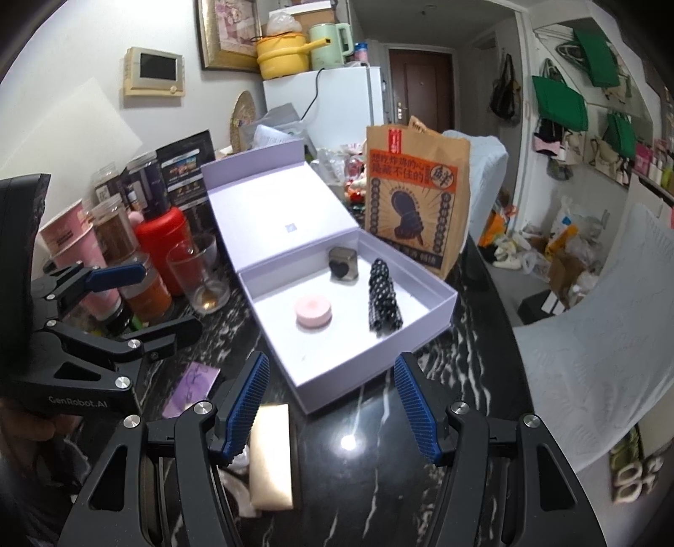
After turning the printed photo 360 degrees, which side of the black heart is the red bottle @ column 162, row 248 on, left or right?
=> left
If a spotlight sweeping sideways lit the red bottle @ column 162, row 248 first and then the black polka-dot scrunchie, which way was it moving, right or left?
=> right
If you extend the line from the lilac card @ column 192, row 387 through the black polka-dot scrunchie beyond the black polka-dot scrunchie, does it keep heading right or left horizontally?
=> right
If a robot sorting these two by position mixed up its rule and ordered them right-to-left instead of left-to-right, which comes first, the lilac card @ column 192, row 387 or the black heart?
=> the black heart
